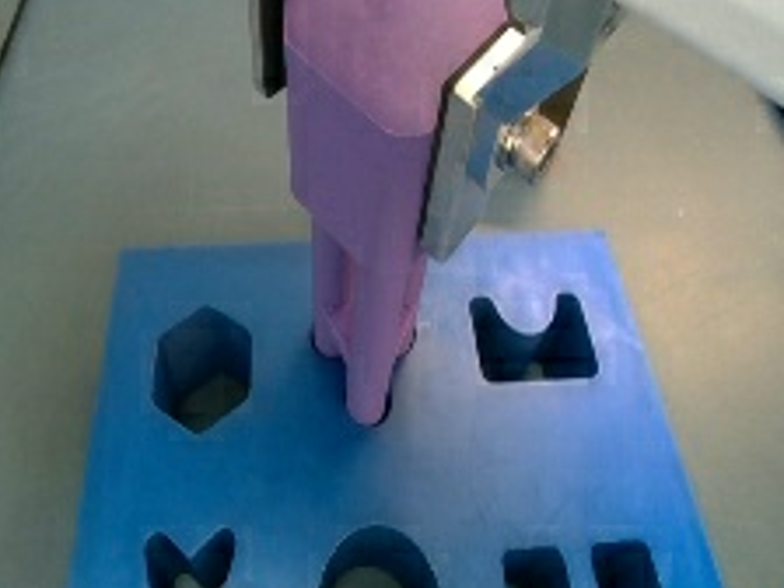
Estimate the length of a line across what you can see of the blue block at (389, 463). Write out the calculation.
True span ≈ 22.4 cm
Endpoints: (92, 463), (680, 463)
Apparent span = 680 − 92 = 588 px
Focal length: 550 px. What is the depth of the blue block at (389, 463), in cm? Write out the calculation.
Distance = focal length × true span / apparent span = 550 × 22.4 / 588 = 21.0 cm
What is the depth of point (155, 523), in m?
0.196
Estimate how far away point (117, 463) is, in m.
0.205
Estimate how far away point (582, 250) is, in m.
0.253
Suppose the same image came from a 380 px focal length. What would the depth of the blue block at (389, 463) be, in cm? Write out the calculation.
Distance = focal length × true span / apparent span = 380 × 22.4 / 588 = 14.5 cm
